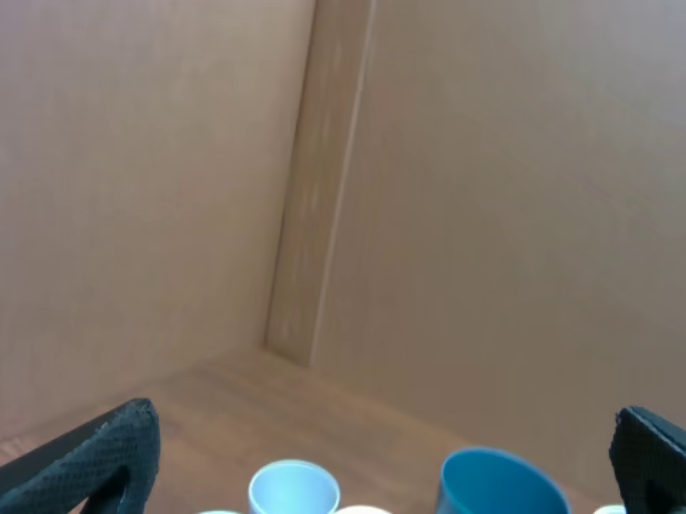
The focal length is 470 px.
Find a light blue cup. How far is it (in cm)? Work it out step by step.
Pixel: (292, 486)
Edge pixels: (249, 486), (337, 486)
Size in the image = 337 − 249 = 88 px
True size ≈ 7.7 cm
Depth = focal length × true size ÷ size in the image = 470 × 7.7 ÷ 88 = 41.1 cm
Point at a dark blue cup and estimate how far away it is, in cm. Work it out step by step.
Pixel: (492, 483)
Edge pixels: (440, 481), (550, 481)
Size in the image = 550 − 440 = 110 px
True size ≈ 8.3 cm
Depth = focal length × true size ÷ size in the image = 470 × 8.3 ÷ 110 = 35.5 cm
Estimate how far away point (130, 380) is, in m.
0.62
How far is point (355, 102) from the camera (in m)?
0.72
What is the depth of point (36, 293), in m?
0.48
